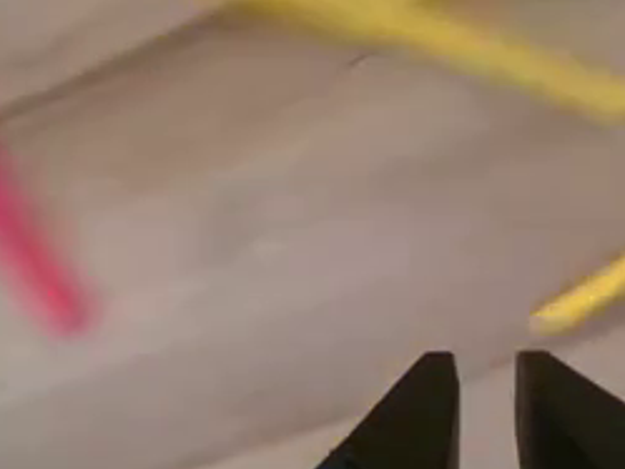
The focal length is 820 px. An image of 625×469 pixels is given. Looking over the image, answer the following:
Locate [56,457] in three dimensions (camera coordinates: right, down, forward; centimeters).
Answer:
(-9.1, 8.1, 30.6)

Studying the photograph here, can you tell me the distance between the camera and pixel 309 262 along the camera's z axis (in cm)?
26.8

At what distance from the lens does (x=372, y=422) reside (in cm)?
8.3

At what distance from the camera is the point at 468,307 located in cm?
25.7

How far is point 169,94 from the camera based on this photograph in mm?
270

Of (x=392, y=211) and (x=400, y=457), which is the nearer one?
(x=400, y=457)

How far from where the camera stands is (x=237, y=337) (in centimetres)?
27.9

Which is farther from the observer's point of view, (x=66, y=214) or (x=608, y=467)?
(x=66, y=214)

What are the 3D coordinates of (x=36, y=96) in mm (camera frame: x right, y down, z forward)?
(-90, -45, 282)

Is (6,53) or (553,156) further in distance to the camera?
(6,53)

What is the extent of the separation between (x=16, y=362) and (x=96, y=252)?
53mm

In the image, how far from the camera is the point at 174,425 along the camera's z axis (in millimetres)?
291

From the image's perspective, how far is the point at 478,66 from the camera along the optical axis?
242 millimetres

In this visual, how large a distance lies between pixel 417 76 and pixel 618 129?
63 millimetres

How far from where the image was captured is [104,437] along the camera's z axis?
29.9cm

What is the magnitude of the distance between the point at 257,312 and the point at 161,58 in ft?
0.287

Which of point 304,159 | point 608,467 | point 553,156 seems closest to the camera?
point 608,467

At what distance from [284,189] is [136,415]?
0.098m

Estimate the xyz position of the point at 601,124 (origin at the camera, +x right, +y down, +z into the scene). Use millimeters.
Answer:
(87, -33, 237)

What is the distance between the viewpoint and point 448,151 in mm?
251

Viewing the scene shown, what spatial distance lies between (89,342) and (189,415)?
4.3cm

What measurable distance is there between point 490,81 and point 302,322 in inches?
3.90

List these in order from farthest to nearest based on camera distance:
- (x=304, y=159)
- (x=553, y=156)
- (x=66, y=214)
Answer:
(x=66, y=214), (x=304, y=159), (x=553, y=156)
